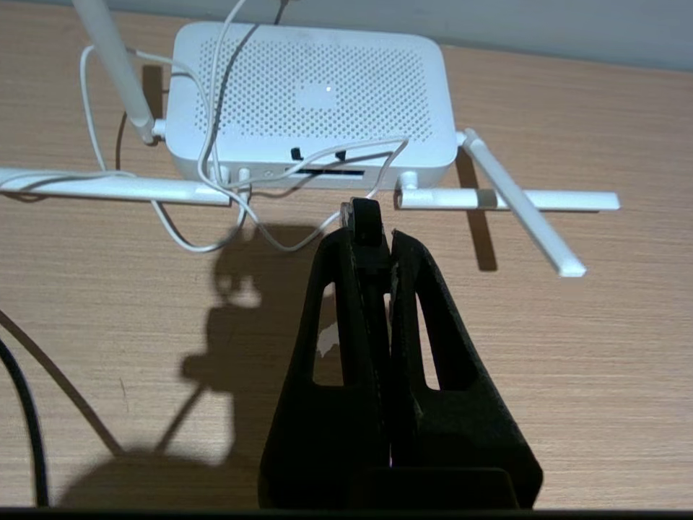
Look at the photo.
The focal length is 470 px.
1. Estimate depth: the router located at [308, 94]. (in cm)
The router located at [308, 94] sits about 33.1 cm away.
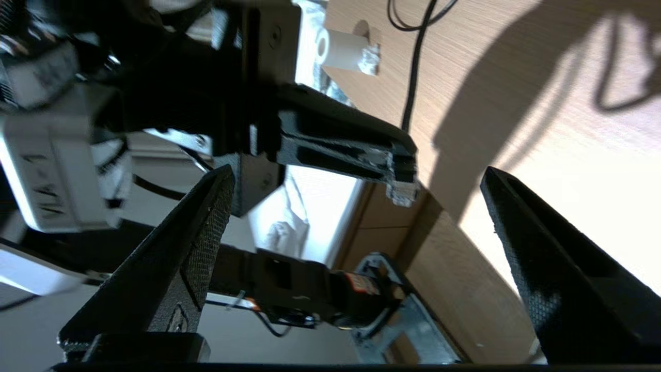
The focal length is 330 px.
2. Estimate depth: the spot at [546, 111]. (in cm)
The spot at [546, 111] sits about 34.6 cm away.
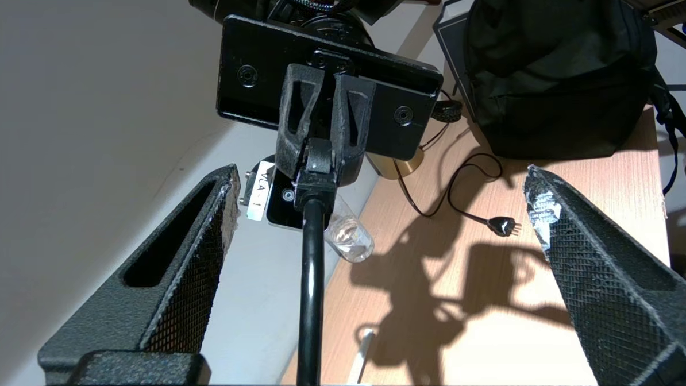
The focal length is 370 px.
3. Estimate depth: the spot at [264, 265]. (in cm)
The spot at [264, 265] sits about 63.6 cm away.
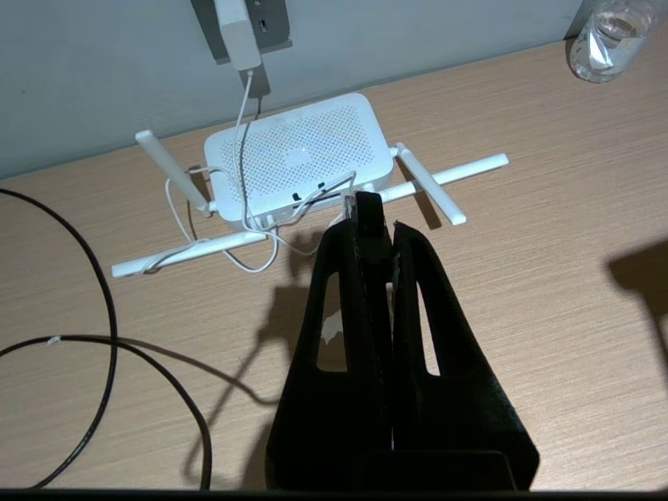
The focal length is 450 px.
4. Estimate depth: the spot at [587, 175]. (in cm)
The spot at [587, 175] sits about 52.2 cm away.
